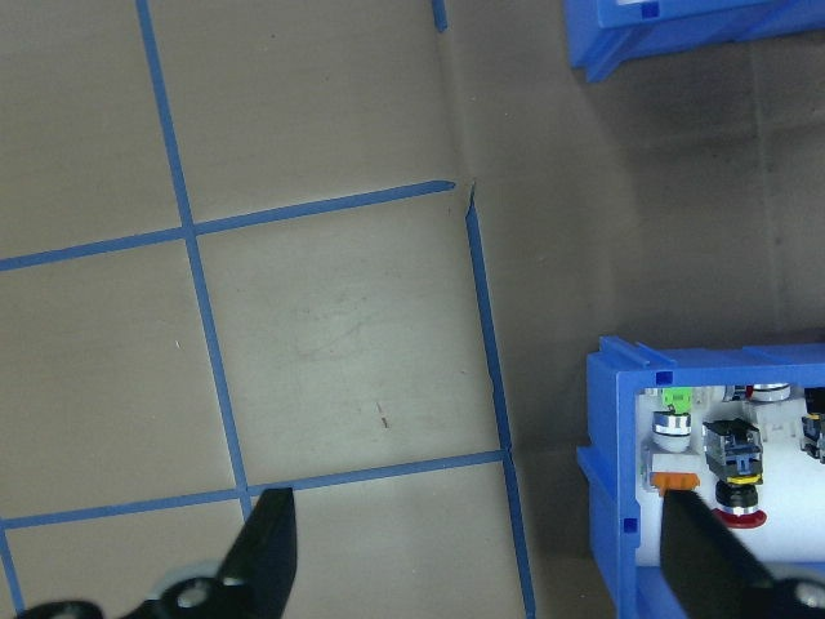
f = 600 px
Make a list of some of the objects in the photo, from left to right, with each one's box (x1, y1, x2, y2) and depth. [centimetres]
- blue plastic bin: [579, 337, 825, 619]; 37.2 cm
- green plastic part: [663, 387, 692, 414]; 44.8 cm

